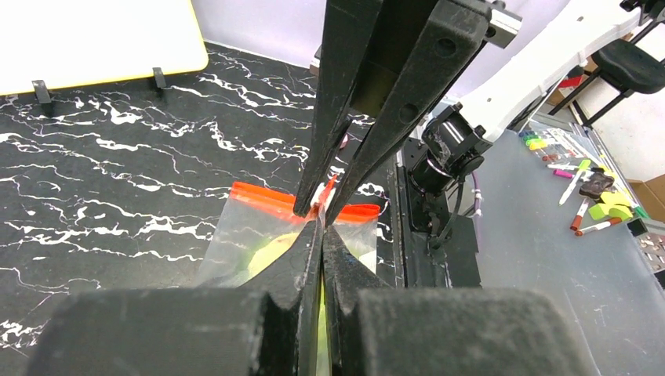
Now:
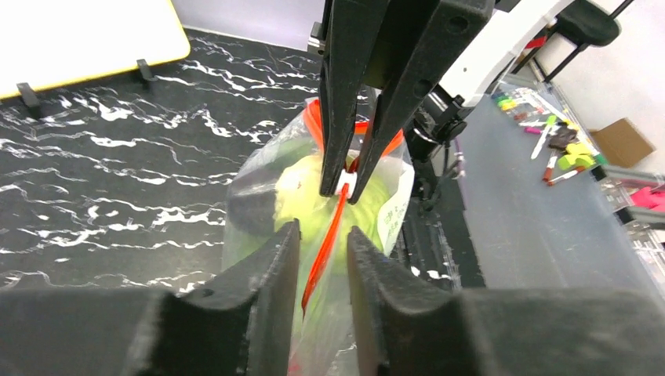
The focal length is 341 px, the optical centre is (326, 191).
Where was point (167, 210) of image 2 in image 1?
[156, 218]
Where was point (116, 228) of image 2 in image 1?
[100, 231]
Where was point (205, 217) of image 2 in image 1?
[193, 230]
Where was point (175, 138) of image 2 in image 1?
[178, 147]
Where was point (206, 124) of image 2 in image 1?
[213, 136]
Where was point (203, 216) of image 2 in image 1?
[192, 229]
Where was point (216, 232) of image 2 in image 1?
[202, 247]
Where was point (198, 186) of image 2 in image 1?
[192, 198]
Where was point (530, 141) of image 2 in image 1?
[559, 185]
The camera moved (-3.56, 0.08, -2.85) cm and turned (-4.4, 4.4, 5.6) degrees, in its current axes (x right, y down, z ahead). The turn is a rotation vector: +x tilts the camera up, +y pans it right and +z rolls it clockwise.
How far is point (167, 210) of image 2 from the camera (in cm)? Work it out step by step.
In image 1: (156, 218)
Lens distortion: small
With the camera's turn undone = (156, 218) rotated by (4.4, -4.4, -5.6) degrees = (125, 211)
Shift in x = 125 - 167 = -42 px
Pixels from centre = 125 - 326 = -201 px
Depth = (focal length * move right - pixels from centre * move ahead) / shift = (341 * (-3.56) - (-201) * (-2.85)) / (-42) = (-1213.96 - 572.85) / (-42) = -1786.81 / (-42) = 42.5 cm
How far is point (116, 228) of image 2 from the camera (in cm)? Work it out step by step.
In image 1: (100, 231)
Lens distortion: small
With the camera's turn undone = (100, 231) rotated by (4.4, -4.4, -5.6) degrees = (67, 230)
Shift in x = 67 - 116 = -49 px
Pixels from centre = 67 - 326 = -259 px
Depth = (focal length * move right - pixels from centre * move ahead) / shift = (341 * (-3.56) - (-259) * (-2.85)) / (-49) = (-1213.96 - 738.15) / (-49) = -1952.11 / (-49) = 39.8 cm
